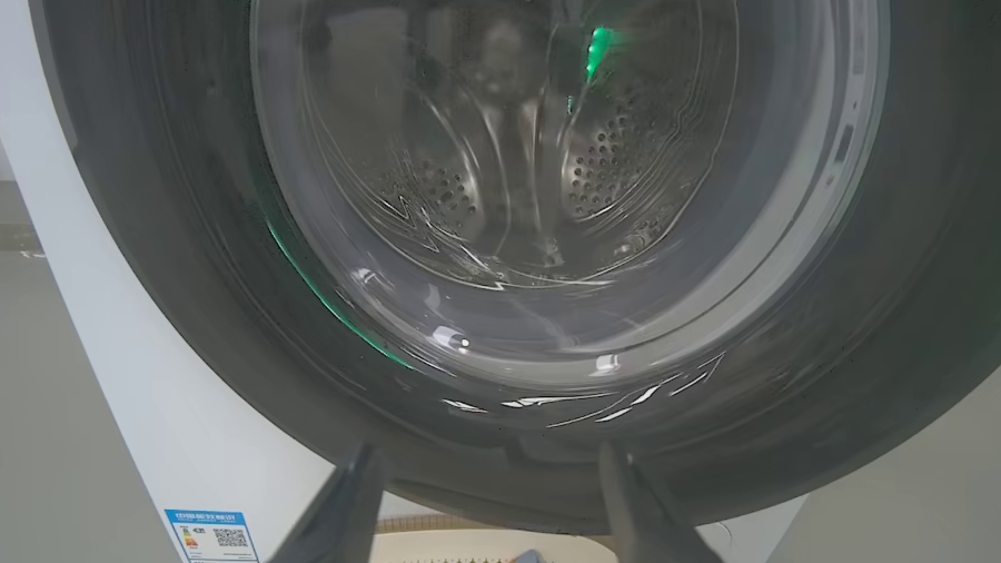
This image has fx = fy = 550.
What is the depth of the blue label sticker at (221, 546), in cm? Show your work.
True size: about 6.6 cm
Endpoints: (179, 546), (254, 546)
Apparent size = 254 - 179 = 75 px
Distance = focal length * true size / apparent size = 550 * 6.6 / 75 = 48.4 cm
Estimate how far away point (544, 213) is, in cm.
36.9
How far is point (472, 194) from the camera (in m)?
0.361
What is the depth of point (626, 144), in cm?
34.1
